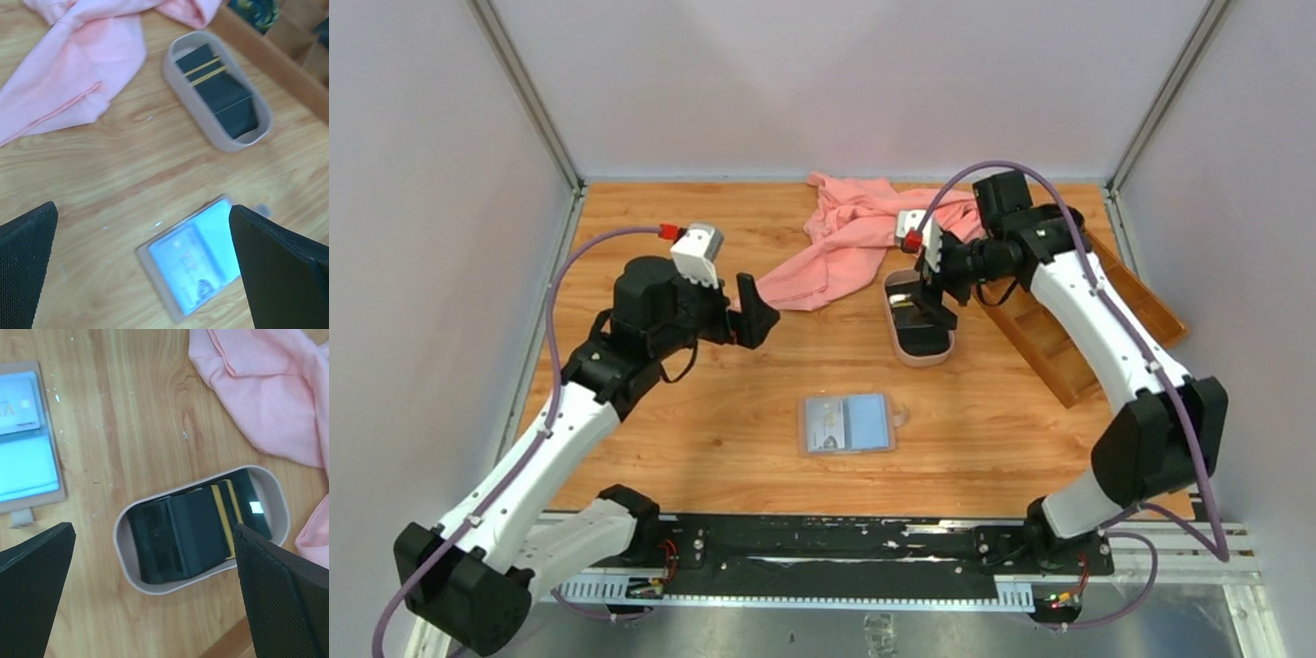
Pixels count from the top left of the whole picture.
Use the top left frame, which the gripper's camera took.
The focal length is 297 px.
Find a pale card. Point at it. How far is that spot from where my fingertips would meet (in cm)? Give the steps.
Where the fingertips would meet: at (142, 204), depth ≈ 14.9 cm
Pale card: at (188, 255), depth ≈ 37.9 cm
Ahead = object depth − fingertip depth = 37.9 − 14.9 = 23.0 cm
Right of the fingertips ≈ 5.7 cm
Down from the fingertips ≈ 9.4 cm
Straight-line distance = √(ahead² + right² + down²) = √(23.0² + 5.7² + 9.4²) = 25.5 cm
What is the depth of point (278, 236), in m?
0.096
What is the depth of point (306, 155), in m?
0.507
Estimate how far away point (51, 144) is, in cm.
37.7
